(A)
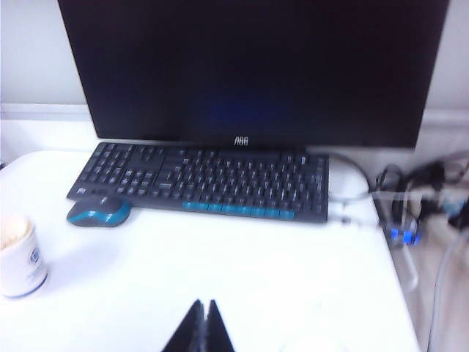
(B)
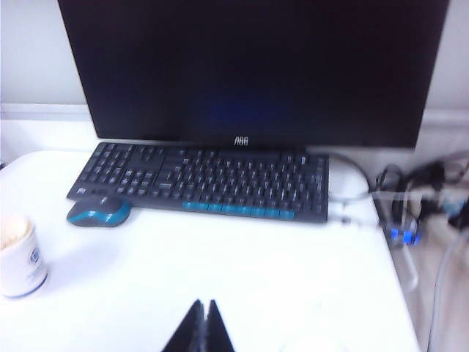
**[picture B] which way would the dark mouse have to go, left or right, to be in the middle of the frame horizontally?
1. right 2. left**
1

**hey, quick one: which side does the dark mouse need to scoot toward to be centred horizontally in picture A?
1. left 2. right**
2

